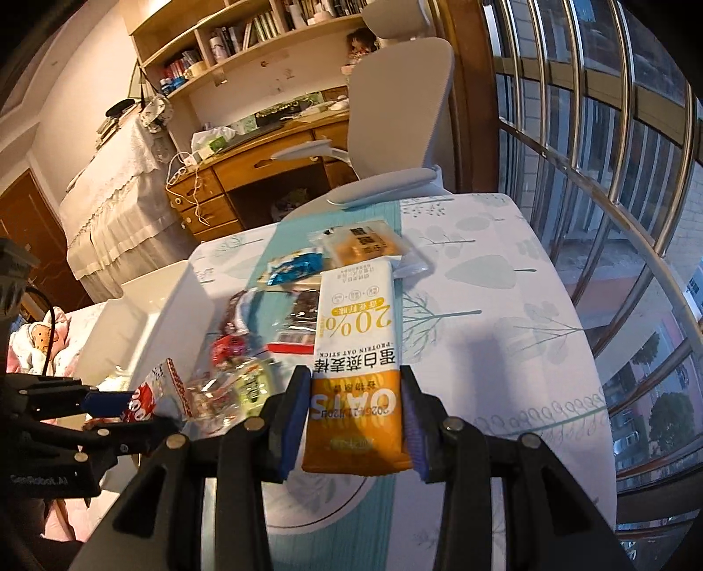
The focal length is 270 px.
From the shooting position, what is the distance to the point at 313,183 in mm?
1506

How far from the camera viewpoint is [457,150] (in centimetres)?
75.4

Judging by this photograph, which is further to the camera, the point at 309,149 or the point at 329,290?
the point at 309,149

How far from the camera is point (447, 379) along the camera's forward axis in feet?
0.74

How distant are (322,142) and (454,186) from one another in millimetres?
516

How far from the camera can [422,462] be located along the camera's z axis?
6.6 centimetres

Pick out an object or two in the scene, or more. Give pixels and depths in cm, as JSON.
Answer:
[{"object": "oat bar", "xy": [357, 387], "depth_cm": 10.8}]

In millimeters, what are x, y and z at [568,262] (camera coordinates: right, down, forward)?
(1040, -193, 979)

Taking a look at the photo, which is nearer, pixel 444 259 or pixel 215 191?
pixel 444 259

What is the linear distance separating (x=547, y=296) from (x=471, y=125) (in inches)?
24.19

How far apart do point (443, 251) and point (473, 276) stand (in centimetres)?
5.9

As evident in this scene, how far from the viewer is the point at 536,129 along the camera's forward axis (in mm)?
406

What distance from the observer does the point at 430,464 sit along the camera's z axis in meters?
0.06

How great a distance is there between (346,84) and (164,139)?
1072 millimetres

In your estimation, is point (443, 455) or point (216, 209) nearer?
point (443, 455)

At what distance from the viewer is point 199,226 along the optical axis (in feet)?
4.03

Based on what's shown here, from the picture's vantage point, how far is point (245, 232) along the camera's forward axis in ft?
1.69

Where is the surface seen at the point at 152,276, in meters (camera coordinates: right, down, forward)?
(-0.328, -0.043, 0.350)
